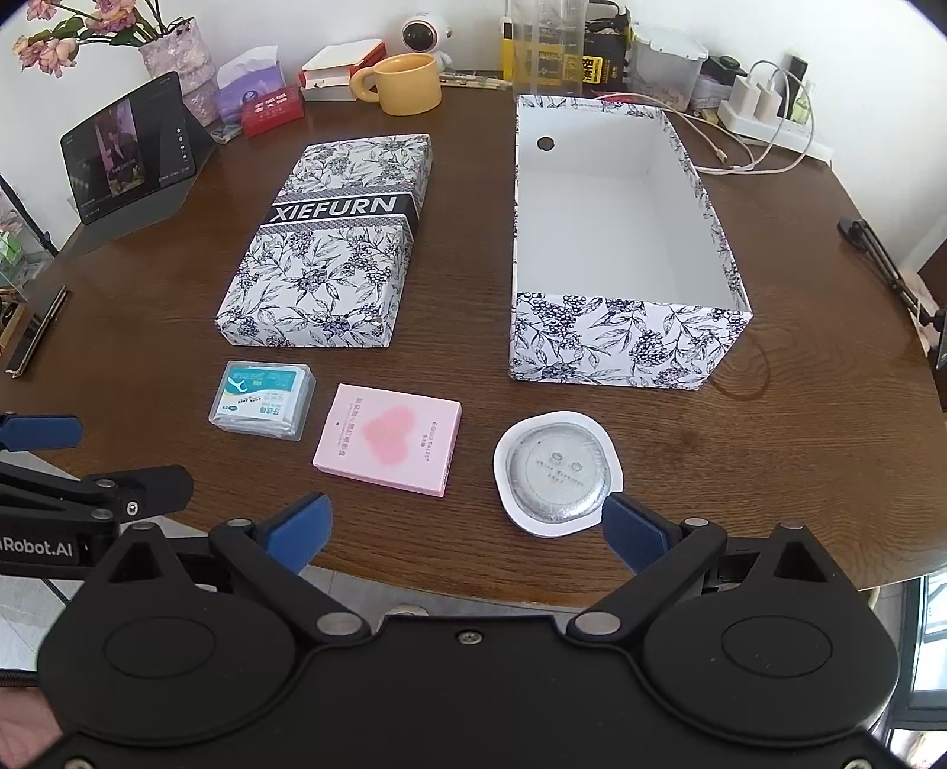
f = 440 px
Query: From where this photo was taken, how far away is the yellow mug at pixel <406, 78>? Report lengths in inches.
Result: 19.1 in
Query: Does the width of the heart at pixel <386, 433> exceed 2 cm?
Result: yes
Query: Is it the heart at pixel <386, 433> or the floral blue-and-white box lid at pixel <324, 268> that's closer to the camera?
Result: the heart
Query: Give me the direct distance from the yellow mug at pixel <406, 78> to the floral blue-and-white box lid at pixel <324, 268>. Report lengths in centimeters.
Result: 34.8 cm
